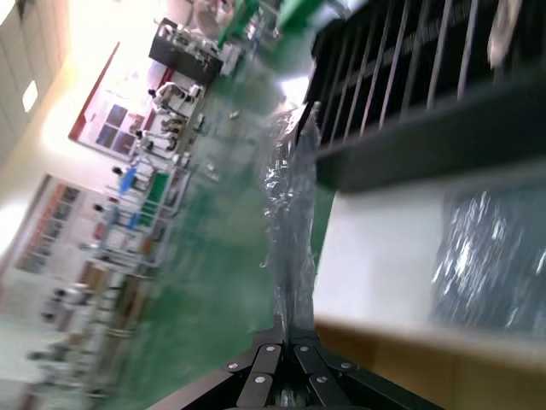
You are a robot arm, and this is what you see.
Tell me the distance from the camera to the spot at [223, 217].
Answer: 4.02 meters
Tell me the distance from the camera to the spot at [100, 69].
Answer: 6.66 meters
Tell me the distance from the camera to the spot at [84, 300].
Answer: 5.72 meters
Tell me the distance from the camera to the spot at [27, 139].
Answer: 6.11 meters
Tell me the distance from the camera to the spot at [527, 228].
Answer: 0.36 meters
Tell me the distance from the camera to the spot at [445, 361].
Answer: 0.39 meters
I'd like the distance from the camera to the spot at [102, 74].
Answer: 6.70 meters
